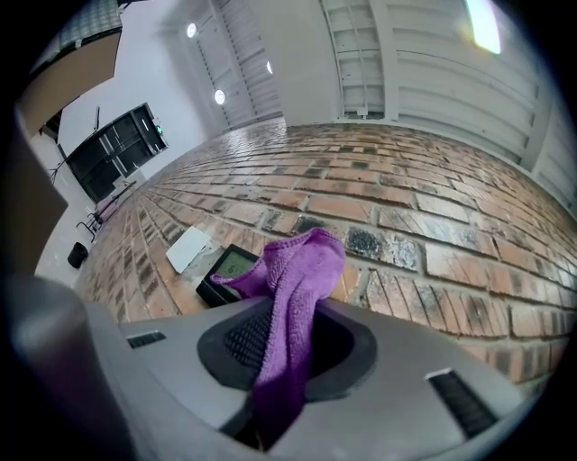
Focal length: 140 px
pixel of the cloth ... 289,279
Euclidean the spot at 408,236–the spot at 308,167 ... 29 cm
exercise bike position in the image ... not visible
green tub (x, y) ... not found
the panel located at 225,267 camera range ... 18 cm
